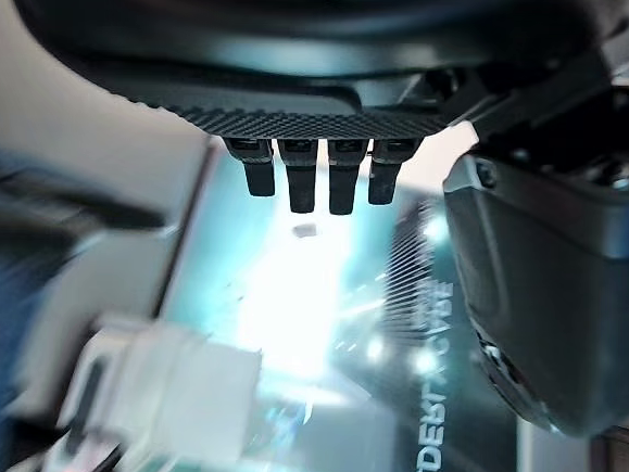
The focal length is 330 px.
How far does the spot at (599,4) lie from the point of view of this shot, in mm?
44 millimeters

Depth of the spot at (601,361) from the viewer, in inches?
2.2 inches

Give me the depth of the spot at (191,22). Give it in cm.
4.6 centimeters

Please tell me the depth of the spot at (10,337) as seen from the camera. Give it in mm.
190 millimeters

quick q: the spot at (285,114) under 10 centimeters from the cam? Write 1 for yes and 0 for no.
1

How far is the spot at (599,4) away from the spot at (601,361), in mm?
55 millimeters

